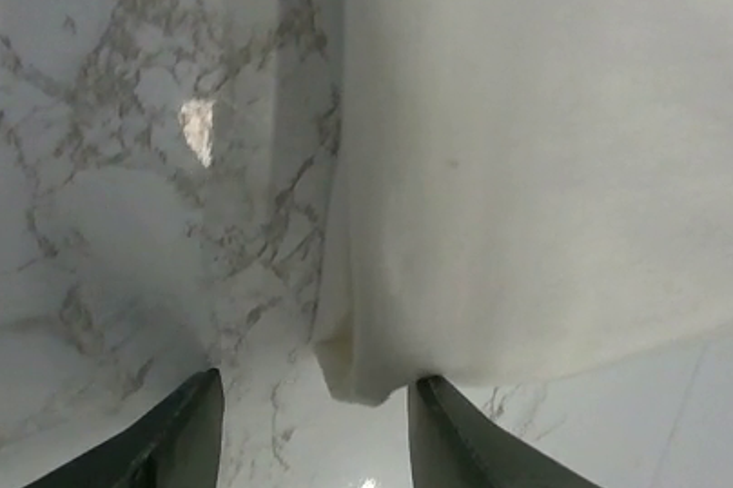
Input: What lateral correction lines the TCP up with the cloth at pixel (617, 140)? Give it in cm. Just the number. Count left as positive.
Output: -7
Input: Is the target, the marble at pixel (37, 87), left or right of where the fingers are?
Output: left
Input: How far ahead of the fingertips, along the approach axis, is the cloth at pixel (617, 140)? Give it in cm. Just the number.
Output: 4
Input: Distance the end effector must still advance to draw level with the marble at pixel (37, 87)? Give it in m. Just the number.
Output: 0.02
